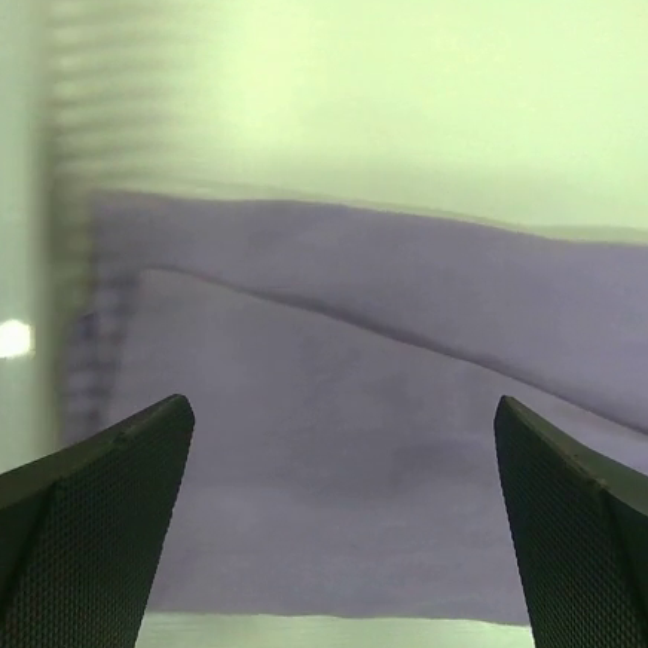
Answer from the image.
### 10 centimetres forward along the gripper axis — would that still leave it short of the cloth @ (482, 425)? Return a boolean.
false

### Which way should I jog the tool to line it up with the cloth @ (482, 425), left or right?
right

